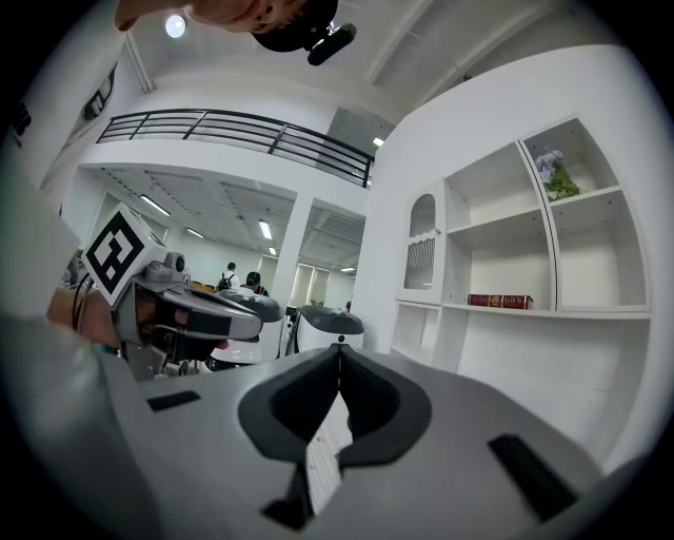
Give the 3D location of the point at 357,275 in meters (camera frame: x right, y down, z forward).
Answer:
(0.244, 0.097, 2.094)

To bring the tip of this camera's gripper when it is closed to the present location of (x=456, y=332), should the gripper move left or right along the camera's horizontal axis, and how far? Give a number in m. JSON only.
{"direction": "right", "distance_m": 0.557}

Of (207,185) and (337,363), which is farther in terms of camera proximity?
(207,185)

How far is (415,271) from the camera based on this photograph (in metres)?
0.767

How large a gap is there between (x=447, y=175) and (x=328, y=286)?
17.849 ft

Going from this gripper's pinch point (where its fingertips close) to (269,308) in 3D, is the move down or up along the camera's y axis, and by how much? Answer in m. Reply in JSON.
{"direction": "down", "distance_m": 0.233}

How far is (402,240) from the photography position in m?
0.920

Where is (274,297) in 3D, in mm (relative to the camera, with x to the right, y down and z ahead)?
(-751, 340, 1732)

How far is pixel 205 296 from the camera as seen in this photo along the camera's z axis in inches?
5.88

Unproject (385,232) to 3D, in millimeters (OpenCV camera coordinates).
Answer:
(506, -391, 1651)

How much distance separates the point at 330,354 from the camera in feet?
0.311

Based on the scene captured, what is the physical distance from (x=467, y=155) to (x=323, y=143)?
101.18 inches

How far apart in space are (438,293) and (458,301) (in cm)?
14.5

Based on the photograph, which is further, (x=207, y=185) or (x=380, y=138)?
(x=380, y=138)

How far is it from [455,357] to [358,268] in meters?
1.615

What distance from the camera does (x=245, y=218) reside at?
145.44 inches

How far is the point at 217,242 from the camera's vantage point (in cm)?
563.5

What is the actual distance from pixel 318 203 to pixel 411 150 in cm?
138.5

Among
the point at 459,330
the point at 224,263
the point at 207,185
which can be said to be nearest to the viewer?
the point at 459,330

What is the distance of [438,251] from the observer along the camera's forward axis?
25.63 inches

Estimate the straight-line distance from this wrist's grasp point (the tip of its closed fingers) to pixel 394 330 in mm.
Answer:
826

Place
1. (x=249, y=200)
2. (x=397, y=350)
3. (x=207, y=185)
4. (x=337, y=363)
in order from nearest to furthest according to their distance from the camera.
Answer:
(x=337, y=363)
(x=397, y=350)
(x=207, y=185)
(x=249, y=200)

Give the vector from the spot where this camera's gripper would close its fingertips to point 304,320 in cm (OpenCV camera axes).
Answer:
(-27.0, 36.2, 111.3)

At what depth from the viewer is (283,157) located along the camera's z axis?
1.943 meters

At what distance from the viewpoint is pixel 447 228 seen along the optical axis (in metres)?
0.635

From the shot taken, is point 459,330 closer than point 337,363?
No

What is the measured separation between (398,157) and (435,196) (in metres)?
1.446
